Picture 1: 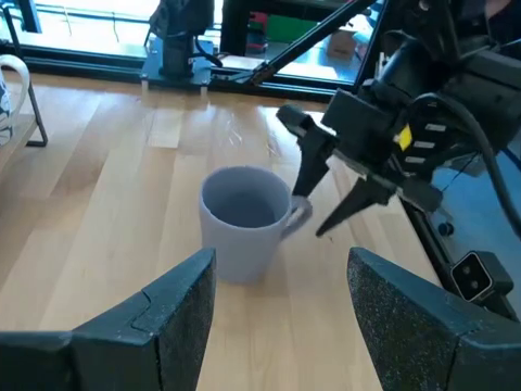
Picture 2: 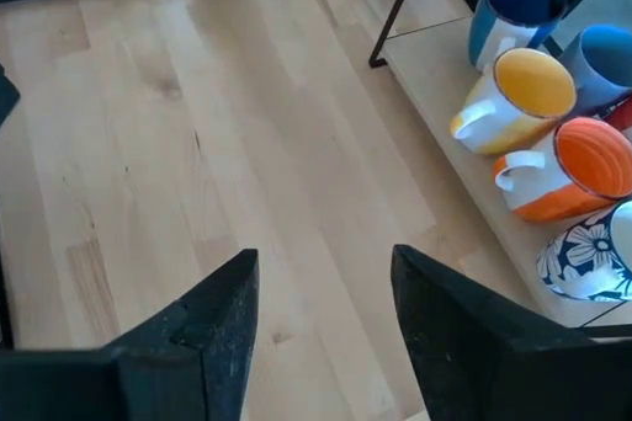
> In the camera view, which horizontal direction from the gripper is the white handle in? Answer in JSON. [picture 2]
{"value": "right"}
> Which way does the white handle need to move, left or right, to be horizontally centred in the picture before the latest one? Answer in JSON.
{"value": "right"}
